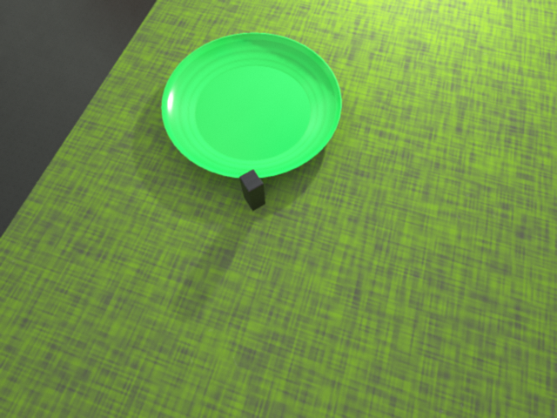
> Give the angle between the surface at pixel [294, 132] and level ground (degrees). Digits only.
0
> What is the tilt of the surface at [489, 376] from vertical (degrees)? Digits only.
90
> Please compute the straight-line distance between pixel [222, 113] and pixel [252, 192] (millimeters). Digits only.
167
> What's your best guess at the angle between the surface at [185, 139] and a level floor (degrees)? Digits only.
31
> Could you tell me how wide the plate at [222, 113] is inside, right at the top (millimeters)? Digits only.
248
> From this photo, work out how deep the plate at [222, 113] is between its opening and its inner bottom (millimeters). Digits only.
25
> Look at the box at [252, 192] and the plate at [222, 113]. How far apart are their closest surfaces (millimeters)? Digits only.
5
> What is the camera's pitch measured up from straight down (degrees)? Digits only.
22
